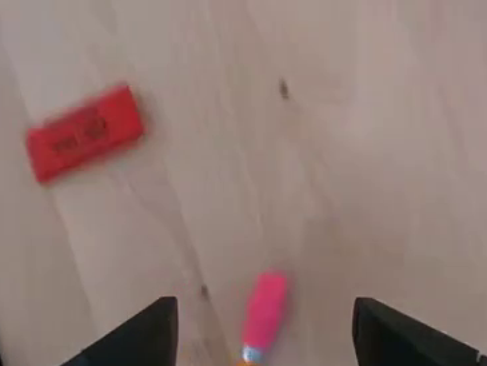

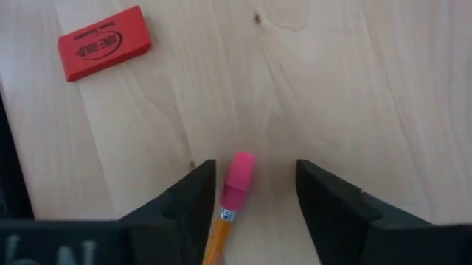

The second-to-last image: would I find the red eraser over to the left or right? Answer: left
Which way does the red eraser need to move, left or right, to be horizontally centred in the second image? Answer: right
